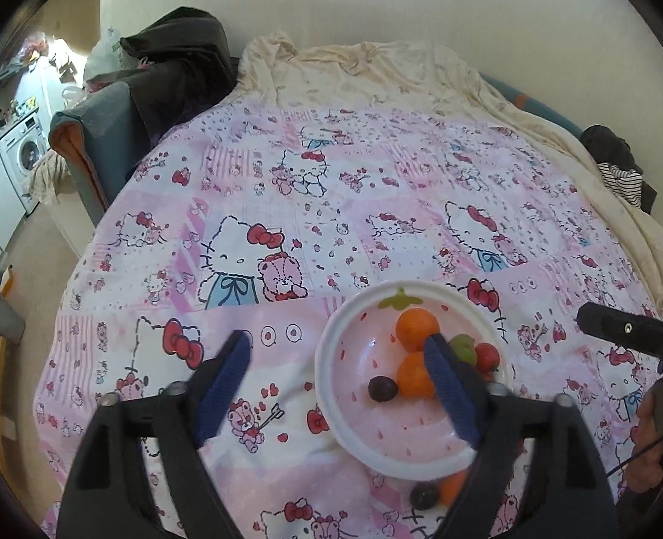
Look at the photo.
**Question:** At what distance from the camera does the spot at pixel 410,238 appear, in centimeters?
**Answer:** 32.6

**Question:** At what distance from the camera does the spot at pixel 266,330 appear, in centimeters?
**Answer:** 22.8

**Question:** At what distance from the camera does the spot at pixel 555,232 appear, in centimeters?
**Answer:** 36.7

